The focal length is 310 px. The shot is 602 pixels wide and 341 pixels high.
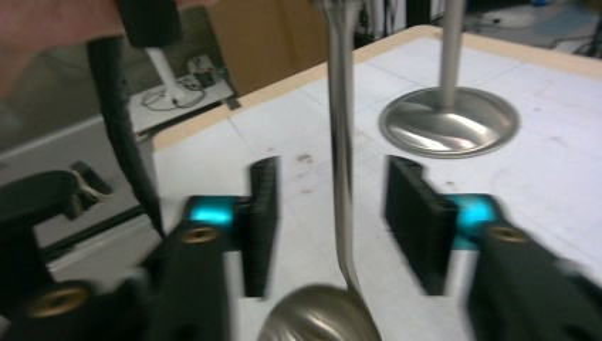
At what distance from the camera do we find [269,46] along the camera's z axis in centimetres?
173.4

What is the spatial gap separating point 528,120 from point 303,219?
0.867 ft

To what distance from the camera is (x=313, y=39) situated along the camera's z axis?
182.9cm

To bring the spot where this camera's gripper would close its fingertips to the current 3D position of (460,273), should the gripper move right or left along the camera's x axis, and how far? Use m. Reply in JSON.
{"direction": "right", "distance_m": 0.105}

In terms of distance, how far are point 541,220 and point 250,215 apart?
25.5 cm

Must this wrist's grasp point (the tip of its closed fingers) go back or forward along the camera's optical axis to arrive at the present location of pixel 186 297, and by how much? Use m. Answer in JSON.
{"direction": "back", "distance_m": 0.060}

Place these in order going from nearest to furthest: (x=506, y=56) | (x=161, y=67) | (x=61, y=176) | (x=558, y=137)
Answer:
(x=558, y=137), (x=61, y=176), (x=506, y=56), (x=161, y=67)

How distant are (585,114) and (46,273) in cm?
64.4

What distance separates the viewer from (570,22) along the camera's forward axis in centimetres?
196.5

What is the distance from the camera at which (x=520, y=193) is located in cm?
25.8

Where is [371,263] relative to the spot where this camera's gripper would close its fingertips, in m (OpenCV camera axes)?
(0.046, 0.066, 0.127)

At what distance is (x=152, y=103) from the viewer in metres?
2.249

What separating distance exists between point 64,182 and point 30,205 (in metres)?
0.044

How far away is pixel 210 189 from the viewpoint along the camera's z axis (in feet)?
1.165

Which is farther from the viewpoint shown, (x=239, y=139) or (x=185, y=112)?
(x=185, y=112)

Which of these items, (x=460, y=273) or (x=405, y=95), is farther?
(x=405, y=95)

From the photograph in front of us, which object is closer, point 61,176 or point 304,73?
point 61,176

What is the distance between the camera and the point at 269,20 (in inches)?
65.45

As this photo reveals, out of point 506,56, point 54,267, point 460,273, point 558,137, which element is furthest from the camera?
point 54,267

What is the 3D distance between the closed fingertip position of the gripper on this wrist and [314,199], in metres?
0.196

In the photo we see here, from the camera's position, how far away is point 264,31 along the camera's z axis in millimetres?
1682

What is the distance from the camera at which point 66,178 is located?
0.376 metres

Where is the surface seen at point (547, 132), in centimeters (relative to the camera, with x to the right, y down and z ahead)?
(24.7, -3.7, 30.7)

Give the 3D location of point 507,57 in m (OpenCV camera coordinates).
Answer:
(0.298, -0.162, 0.441)

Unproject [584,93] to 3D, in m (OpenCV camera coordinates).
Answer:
(0.316, -0.086, 0.342)

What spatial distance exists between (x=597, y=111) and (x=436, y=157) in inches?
6.79

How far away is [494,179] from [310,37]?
5.690 ft
